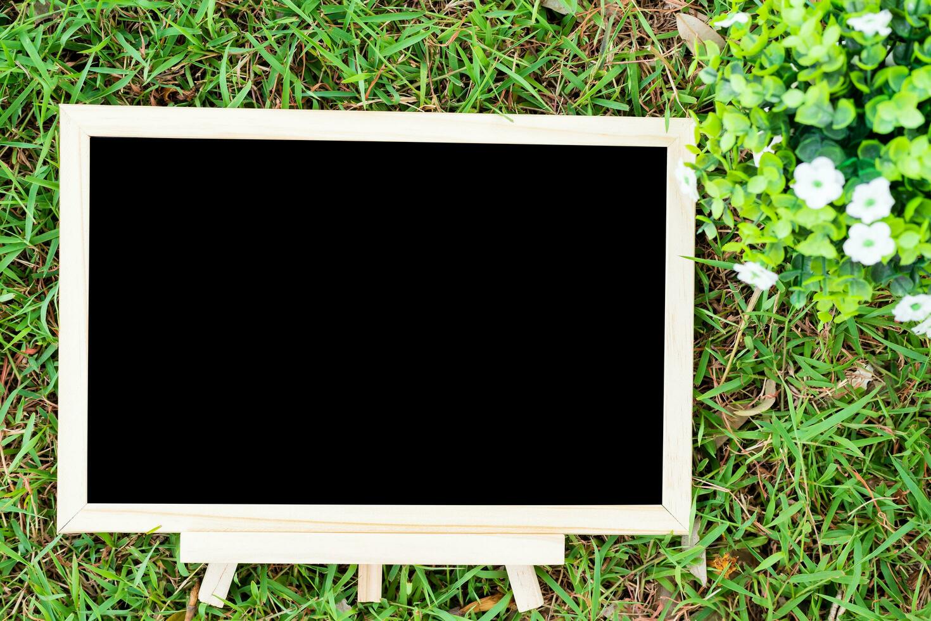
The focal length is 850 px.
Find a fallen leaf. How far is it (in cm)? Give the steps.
Location: (748, 412)
Edge pixels: (714, 442), (774, 387)
Size in pixels = √((774 − 714)² + (442 − 387)²) = 81 px
Real size ≈ 4.1 cm
Depth = focal length × real size / size in pixels = 850 × 4.1 / 81 = 43.0 cm
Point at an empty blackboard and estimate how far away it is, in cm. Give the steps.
Location: (374, 322)
Edge pixels: (90, 317), (663, 327)
Size in pixels = √((663 − 90)² + (327 − 317)²) = 573 px
Real size ≈ 26.8 cm
Depth = focal length × real size / size in pixels = 850 × 26.8 / 573 = 39.8 cm
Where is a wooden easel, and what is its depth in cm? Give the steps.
Location: (372, 555)
Edge pixels: (180, 555), (562, 557)
Size in pixels = √((562 − 180)² + (557 − 555)²) = 382 px
Real size ≈ 17.9 cm
Depth = focal length × real size / size in pixels = 850 × 17.9 / 382 = 39.8 cm
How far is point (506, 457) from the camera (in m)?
0.404
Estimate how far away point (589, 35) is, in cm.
43.2
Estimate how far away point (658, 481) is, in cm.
40.5
